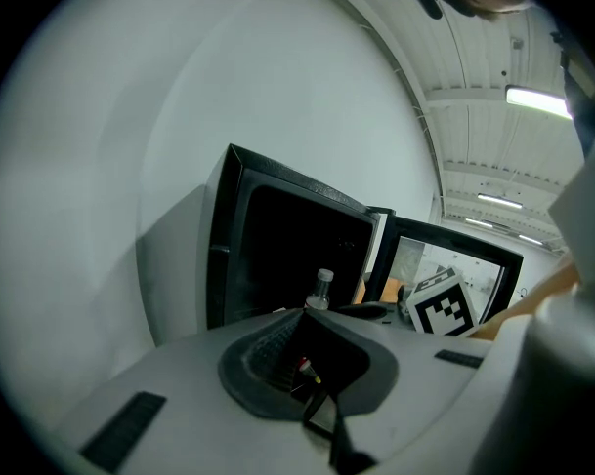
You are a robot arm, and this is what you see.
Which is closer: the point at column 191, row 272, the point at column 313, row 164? the point at column 191, row 272
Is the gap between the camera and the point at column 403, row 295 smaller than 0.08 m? no
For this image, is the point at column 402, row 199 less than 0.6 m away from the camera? no
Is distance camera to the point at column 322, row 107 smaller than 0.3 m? no
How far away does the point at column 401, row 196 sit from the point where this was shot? roughly 1.233 m
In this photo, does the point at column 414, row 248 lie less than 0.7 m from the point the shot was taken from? yes
